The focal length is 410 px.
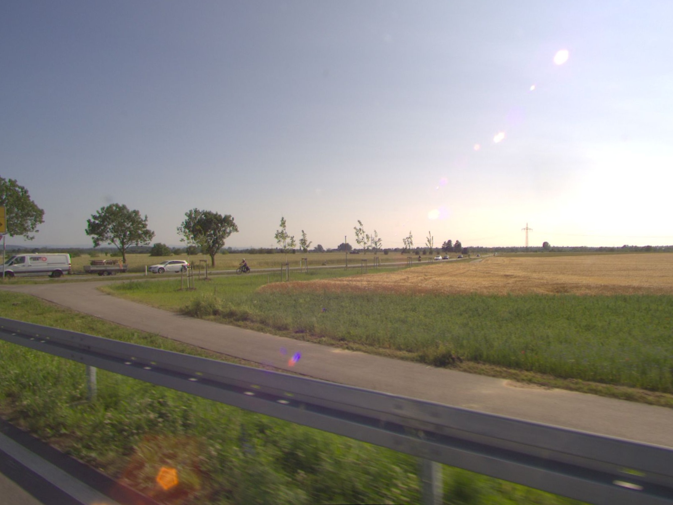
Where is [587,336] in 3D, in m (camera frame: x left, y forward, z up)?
(-9.25, 14.59, -2.97)

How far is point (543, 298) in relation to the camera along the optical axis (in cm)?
2535

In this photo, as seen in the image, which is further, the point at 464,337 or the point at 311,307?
the point at 311,307

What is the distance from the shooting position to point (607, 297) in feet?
87.9

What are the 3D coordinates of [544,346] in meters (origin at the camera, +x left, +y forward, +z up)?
(-6.54, 12.56, -2.84)

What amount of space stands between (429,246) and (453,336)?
64.4 metres

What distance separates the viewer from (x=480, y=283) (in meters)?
36.0

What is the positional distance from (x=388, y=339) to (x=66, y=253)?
40.6m

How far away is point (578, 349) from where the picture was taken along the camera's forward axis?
12.3m

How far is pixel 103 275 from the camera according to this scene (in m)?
44.3

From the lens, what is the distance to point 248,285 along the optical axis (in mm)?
32033

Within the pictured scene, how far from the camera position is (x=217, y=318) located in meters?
19.0

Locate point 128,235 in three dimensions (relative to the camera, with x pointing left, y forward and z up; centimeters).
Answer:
(3073, 6335, 233)

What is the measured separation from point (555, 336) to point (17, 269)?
45.3 metres

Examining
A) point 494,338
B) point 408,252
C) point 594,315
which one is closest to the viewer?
point 494,338

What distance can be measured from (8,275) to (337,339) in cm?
3870

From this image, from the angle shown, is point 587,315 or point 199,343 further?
point 587,315

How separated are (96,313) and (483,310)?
17.9 meters

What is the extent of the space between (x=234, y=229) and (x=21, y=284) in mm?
42854

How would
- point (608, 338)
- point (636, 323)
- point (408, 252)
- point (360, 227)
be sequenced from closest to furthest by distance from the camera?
point (608, 338), point (636, 323), point (360, 227), point (408, 252)

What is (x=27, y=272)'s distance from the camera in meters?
40.0

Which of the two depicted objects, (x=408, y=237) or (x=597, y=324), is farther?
(x=408, y=237)

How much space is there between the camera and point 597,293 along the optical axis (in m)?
29.0
